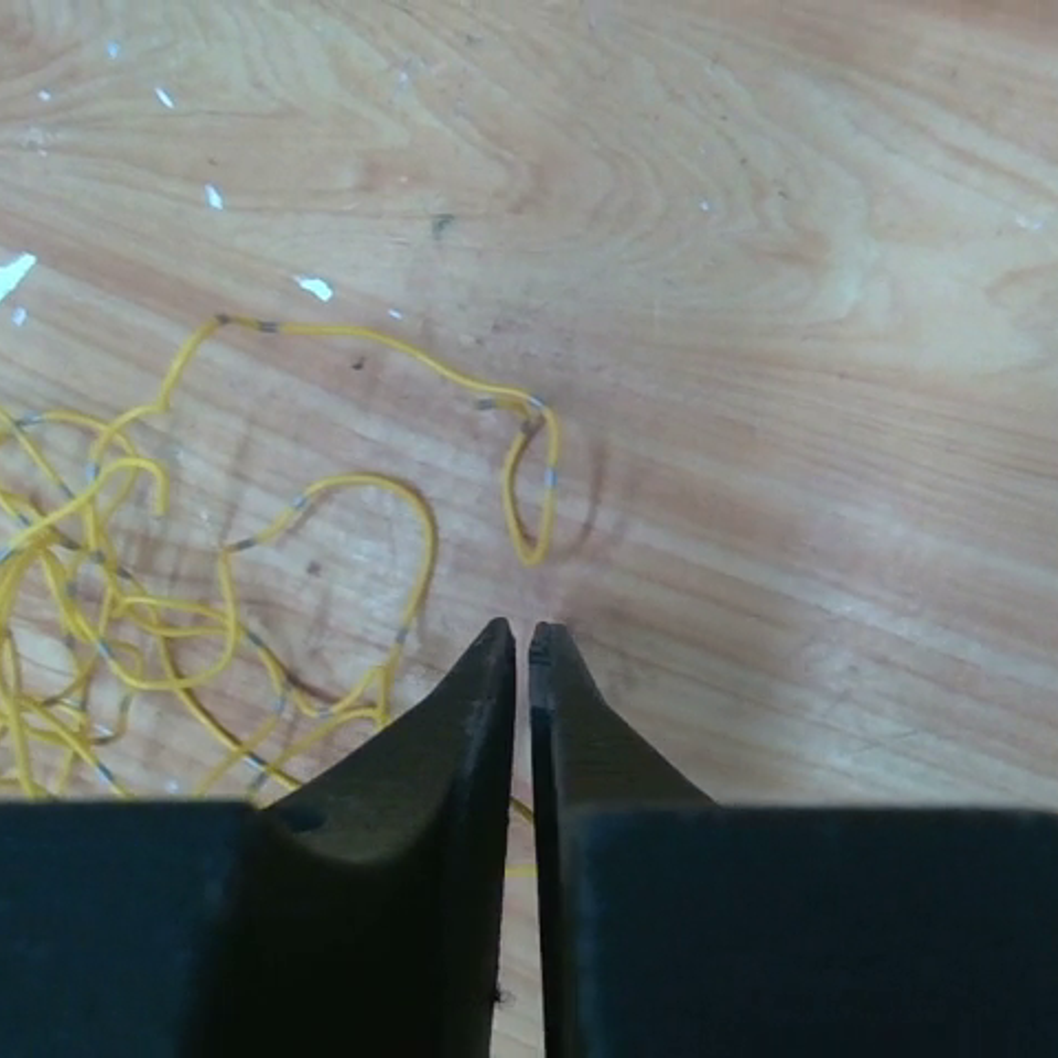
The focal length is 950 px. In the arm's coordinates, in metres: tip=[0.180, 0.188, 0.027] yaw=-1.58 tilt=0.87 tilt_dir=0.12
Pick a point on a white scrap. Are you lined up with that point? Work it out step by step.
White scrap: pixel (7, 274)
Where the gripper would land if lowered vertically: (549, 634)
Error right in the image ≈ -0.106 m
Error up in the image ≈ 0.067 m
Image right, in the arm's axes = (cos(yaw), sin(yaw)) = (cos(-1.58), sin(-1.58)) = (-0.009, -1.000)
Image up, in the arm's axes = (-sin(yaw), cos(yaw)) = (1.000, -0.009)
Move = error right × image right + error up × image up = -0.106 × (-0.009, -1.000) + 0.067 × (1.000, -0.009) = (0.068, 0.105) m
Target = tip + move = (0.180, 0.188) + (0.068, 0.105) = (0.248, 0.293) m
Length of the move = √(0.068² + 0.105²) = 0.125 m
Lined up (within 0.02 m)? 0.125 ≥ 0.02, so no
